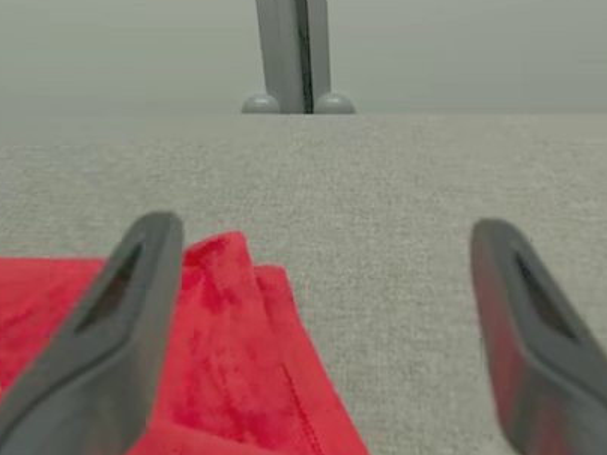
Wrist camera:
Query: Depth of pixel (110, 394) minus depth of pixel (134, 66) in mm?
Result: That's about -614 mm.
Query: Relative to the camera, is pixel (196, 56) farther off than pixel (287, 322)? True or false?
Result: true
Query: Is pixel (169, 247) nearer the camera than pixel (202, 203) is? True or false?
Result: true
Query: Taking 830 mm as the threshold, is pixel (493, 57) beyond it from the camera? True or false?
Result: false
